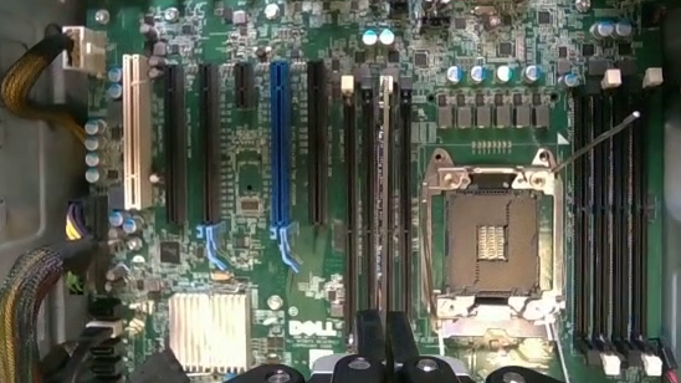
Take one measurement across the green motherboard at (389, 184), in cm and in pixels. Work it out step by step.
Physical size ≈ 32.1 cm
Opposite edges: (91, 187), (661, 182)
Size in pixels = sqrt((661 - 91)^2 + (187 - 182)^2) = 570 px
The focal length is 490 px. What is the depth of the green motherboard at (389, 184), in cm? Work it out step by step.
Depth = focal length * physical size / size in pixels = 490 * 32.1 / 570 = 27.6 cm
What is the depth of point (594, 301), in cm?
26.4
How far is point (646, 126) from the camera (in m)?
0.262
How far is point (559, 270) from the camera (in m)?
0.267
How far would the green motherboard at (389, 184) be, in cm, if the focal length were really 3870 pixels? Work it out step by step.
Depth = focal length * physical size / size in pixels = 3870 * 32.1 / 570 = 217.9 cm
